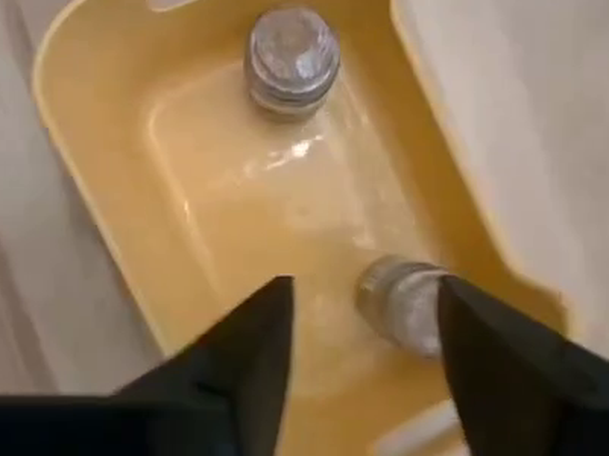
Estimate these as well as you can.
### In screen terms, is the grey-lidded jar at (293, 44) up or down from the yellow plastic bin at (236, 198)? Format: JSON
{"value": "up"}

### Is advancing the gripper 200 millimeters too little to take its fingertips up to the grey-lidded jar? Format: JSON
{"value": false}

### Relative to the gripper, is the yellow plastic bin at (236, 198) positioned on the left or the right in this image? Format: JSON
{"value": "left"}

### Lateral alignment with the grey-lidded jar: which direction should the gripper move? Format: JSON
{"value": "left"}

